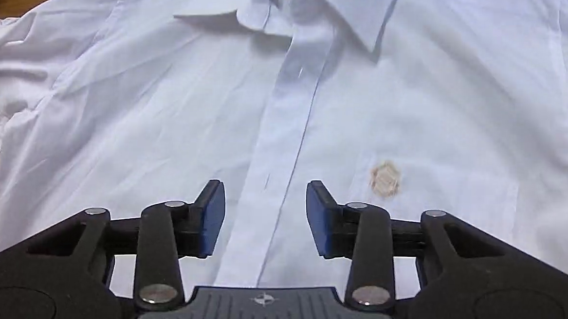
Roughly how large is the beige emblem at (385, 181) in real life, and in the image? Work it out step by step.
Physical size ~ 2.5 cm
Edges: (385, 160), (385, 198)
Size in pixels = 198 - 160 = 38 px
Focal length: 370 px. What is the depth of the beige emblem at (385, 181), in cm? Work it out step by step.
Distance = focal length * physical size / size in pixels = 370 * 2.5 / 38 = 24.3 cm
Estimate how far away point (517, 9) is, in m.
0.23
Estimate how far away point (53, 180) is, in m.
0.29
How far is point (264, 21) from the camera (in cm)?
29.3
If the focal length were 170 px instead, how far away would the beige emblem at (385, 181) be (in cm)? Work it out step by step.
Distance = focal length * physical size / size in pixels = 170 * 2.5 / 38 = 11.2 cm
